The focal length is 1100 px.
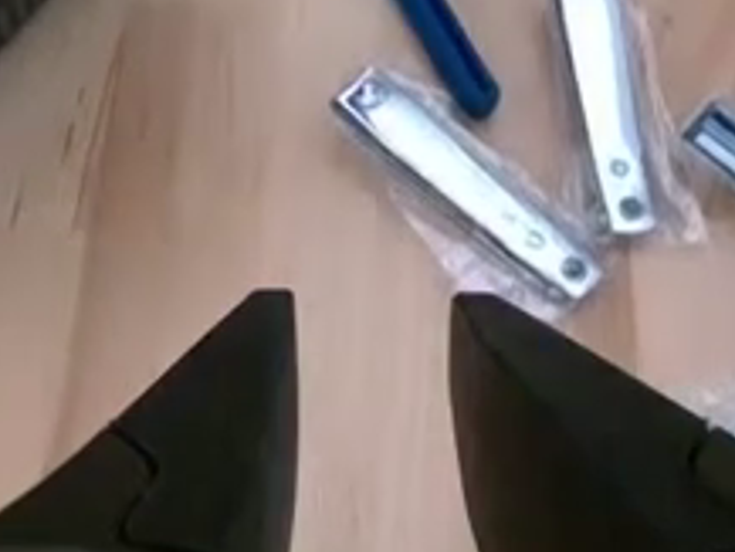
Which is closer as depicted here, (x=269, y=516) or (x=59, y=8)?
(x=269, y=516)

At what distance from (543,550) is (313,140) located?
220 millimetres

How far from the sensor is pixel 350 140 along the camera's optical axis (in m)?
0.293

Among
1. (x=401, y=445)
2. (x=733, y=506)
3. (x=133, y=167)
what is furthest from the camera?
(x=133, y=167)

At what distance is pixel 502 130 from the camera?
29.6 centimetres

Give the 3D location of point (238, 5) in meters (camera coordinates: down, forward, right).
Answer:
(-0.078, 0.310, -0.038)

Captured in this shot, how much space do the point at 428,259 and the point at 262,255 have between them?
4.2 cm

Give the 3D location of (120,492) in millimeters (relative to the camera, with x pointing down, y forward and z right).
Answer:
(13, 67, -15)

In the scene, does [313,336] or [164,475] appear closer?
[164,475]

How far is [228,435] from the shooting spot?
0.249ft

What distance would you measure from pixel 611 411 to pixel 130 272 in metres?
0.213

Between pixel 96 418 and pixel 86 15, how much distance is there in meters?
0.119

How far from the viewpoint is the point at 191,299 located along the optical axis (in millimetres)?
276

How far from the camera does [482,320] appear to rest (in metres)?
0.101

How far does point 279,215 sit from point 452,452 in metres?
0.074

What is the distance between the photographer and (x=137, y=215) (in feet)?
0.931

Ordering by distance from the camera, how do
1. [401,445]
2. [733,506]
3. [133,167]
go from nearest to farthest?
[733,506], [401,445], [133,167]

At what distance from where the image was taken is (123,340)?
271mm

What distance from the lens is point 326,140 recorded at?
0.962 ft

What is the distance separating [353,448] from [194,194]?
78mm

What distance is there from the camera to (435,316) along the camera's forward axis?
276 millimetres

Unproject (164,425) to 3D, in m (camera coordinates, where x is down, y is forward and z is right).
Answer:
(0.010, 0.077, -0.014)

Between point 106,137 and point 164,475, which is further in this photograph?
point 106,137
